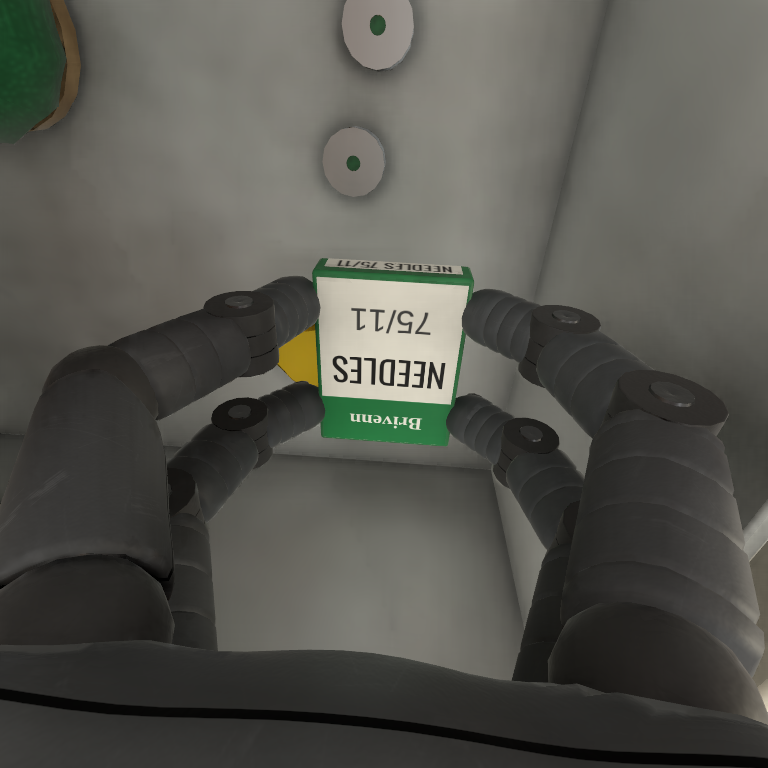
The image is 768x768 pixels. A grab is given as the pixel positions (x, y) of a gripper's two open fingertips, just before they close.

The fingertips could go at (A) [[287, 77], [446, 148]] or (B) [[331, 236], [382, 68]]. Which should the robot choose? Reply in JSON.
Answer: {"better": "B", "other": "slips"}

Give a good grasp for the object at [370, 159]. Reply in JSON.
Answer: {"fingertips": [[316, 112], [391, 206]]}

